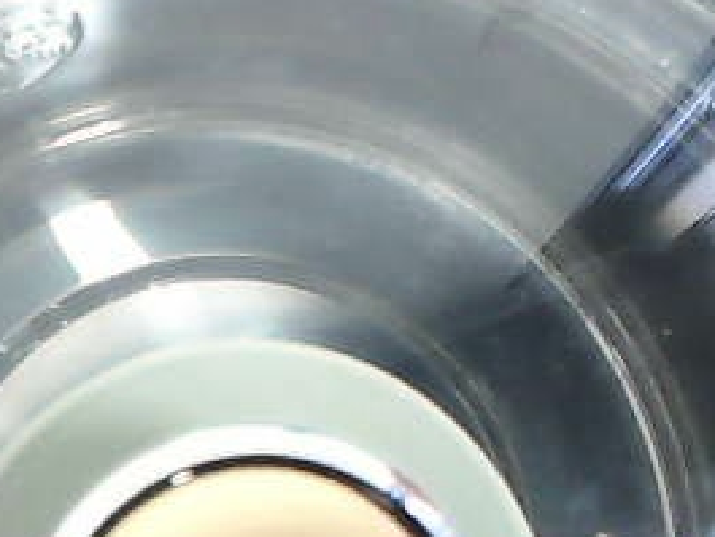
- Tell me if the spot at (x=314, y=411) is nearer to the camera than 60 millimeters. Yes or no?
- no
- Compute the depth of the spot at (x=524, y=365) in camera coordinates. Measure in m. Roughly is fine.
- Estimated at 0.26 meters.
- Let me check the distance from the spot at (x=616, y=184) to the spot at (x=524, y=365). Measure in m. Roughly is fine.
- roughly 0.05 meters
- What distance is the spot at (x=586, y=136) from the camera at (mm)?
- Approximately 219 millimeters.
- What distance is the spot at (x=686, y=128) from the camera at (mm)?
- Maybe 206 millimeters.
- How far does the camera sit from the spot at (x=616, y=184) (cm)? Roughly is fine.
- 22 centimeters from the camera.
